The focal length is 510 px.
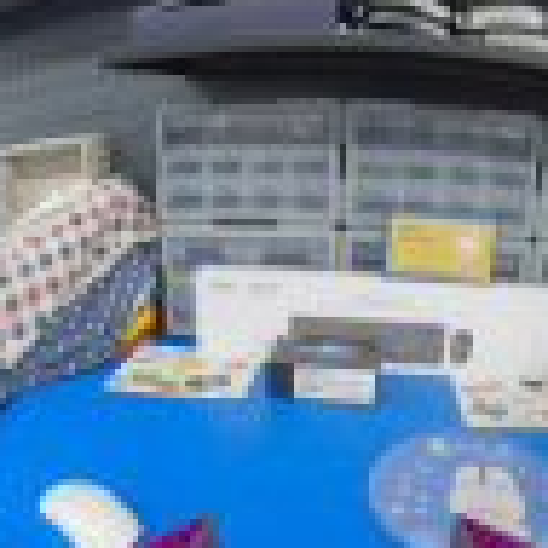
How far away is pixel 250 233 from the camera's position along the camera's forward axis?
0.77m

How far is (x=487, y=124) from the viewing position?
2.123 feet

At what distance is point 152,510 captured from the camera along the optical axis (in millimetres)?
435

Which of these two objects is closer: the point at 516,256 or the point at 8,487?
the point at 8,487

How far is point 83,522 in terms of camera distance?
37.9cm

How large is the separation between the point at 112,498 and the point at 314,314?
15.24 inches

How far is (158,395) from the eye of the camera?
658 millimetres

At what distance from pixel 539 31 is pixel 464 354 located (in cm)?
47.6

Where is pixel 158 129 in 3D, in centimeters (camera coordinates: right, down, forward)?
(-18.2, -22.6, 75.3)

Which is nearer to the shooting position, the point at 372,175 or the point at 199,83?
the point at 372,175

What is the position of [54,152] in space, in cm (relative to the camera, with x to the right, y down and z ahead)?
(-45.6, -25.8, 95.7)

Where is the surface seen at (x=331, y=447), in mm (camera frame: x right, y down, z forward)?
(63, 192, 538)

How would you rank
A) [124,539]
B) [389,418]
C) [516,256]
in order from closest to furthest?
[124,539] → [389,418] → [516,256]

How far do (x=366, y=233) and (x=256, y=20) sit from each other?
0.34 metres

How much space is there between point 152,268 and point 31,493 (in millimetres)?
432

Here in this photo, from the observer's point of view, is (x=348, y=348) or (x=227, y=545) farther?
(x=348, y=348)

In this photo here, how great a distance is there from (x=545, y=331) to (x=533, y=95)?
16.32 inches

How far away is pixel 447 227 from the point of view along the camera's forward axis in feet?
2.09

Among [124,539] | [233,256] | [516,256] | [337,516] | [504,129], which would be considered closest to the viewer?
[124,539]

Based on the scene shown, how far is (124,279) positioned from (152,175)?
0.27m

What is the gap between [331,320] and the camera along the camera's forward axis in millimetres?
701

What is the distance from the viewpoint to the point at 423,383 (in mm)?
674

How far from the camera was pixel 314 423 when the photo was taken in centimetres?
58.4
